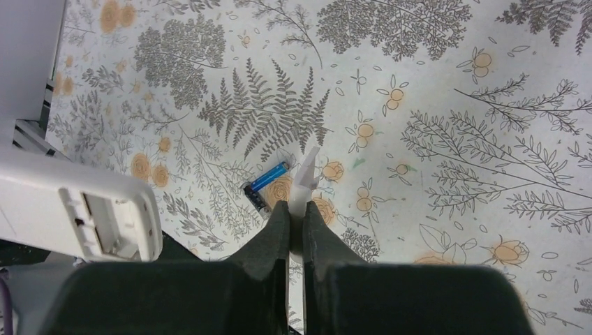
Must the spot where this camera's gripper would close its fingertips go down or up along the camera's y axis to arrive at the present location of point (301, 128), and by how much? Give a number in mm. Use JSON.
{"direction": "up", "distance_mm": 57}

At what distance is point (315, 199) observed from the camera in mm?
271

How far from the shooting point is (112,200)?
4.90 inches

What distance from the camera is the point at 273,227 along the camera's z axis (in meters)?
0.105

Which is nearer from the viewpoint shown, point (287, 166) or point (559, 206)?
point (559, 206)

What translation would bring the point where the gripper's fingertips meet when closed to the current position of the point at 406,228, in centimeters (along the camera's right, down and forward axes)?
(8.5, 2.7, 8.6)

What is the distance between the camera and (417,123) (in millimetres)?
230

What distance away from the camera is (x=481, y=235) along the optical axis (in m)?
0.211

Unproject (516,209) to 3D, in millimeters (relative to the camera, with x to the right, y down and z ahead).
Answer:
(147, 26, 201)

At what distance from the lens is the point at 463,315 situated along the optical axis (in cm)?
3.0

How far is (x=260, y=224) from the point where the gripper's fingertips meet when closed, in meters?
0.159

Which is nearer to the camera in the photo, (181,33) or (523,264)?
(523,264)

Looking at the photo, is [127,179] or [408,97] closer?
[127,179]

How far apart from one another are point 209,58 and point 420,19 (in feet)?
0.702

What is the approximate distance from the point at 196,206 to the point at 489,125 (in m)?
0.291

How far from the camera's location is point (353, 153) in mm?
254

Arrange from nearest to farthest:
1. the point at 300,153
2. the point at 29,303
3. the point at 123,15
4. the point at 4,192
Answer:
1. the point at 4,192
2. the point at 300,153
3. the point at 123,15
4. the point at 29,303

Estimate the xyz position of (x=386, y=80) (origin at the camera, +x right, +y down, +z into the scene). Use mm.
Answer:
(70, -72, 240)

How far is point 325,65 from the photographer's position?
264mm

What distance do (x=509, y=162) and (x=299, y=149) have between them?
162mm

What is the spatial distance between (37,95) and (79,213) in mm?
608

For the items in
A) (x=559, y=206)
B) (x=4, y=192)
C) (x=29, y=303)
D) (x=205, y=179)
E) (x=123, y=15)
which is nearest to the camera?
(x=4, y=192)

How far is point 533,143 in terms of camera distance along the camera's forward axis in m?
0.196

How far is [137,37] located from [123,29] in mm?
34

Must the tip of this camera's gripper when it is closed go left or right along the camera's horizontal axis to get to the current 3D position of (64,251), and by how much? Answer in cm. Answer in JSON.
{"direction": "left", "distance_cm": 11.3}

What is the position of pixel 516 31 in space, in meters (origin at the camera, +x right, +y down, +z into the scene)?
(0.145, -0.093, 0.199)

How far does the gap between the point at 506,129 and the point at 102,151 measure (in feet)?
1.567
